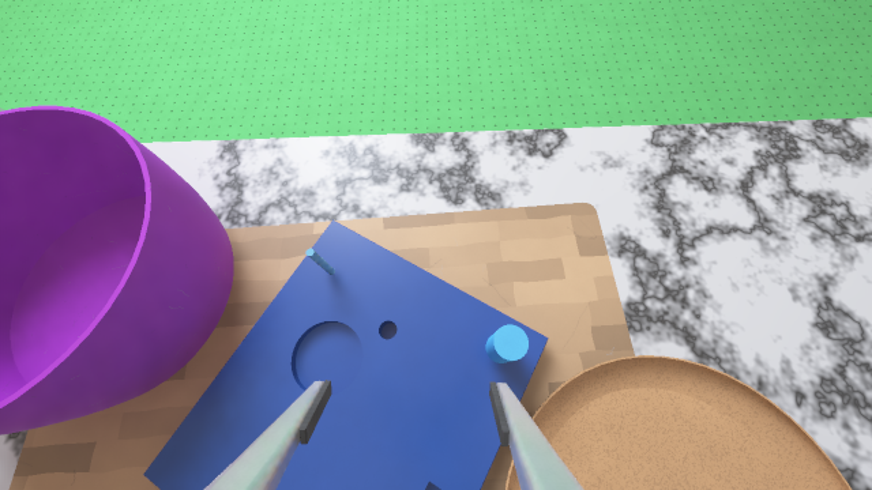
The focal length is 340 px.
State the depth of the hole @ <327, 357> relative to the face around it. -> about 0.7 centimetres
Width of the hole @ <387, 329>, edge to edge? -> about 1.2 centimetres
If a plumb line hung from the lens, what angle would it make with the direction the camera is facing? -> about 21°
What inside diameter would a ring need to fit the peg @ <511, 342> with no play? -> about 1.8 centimetres
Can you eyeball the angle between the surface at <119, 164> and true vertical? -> about 7°
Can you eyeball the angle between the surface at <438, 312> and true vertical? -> about 90°
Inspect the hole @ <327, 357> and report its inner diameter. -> about 4.5 centimetres
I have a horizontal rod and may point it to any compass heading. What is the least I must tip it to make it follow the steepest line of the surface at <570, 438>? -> about 0°
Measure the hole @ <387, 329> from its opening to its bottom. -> about 1.0 centimetres
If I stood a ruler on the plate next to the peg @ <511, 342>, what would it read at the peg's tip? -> about 4.0 centimetres
